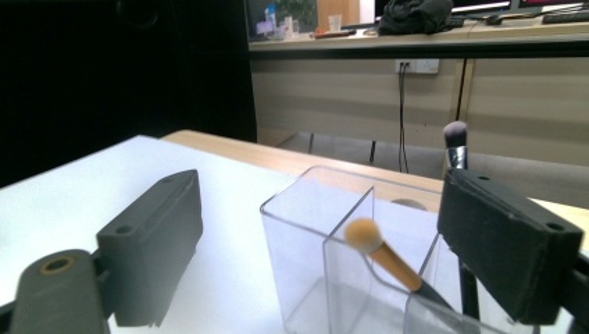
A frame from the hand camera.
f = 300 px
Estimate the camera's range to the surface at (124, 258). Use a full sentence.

Measured from the camera, the surface at (124, 258) is 6.2 centimeters away.

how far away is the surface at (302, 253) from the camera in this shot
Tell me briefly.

The surface at (302, 253) sits 16.0 centimeters from the camera.

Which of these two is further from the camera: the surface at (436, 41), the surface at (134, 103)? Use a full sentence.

Comparing how far the surface at (436, 41) and the surface at (134, 103) are from the camera, the farther is the surface at (134, 103).

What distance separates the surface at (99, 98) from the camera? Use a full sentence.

The picture puts the surface at (99, 98) at a depth of 124.4 centimeters.

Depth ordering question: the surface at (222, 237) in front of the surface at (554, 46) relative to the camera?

Yes.

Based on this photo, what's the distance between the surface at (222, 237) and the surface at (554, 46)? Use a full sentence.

The actual distance between the surface at (222, 237) and the surface at (554, 46) is close to 91.5 centimeters.

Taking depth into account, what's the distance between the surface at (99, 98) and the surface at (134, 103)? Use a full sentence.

The actual distance between the surface at (99, 98) and the surface at (134, 103) is close to 16.2 centimeters.

